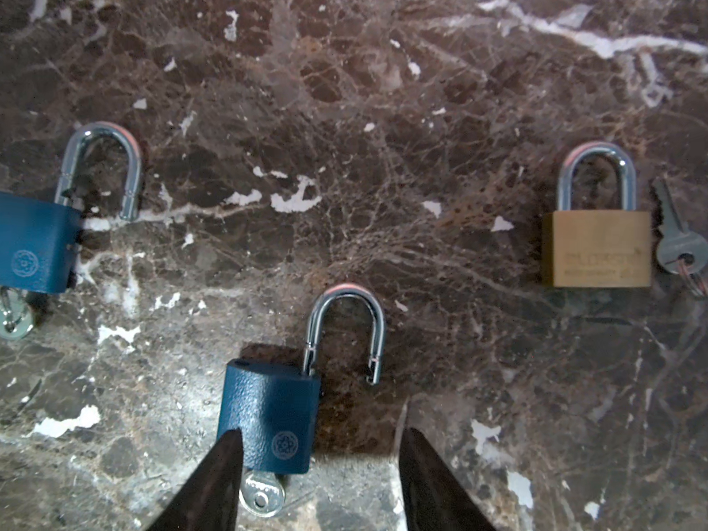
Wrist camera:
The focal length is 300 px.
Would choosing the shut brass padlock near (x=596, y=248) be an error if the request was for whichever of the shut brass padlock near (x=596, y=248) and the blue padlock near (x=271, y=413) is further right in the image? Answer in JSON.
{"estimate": "no"}
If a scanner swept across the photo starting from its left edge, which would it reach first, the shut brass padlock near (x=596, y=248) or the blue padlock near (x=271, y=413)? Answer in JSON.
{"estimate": "the blue padlock"}
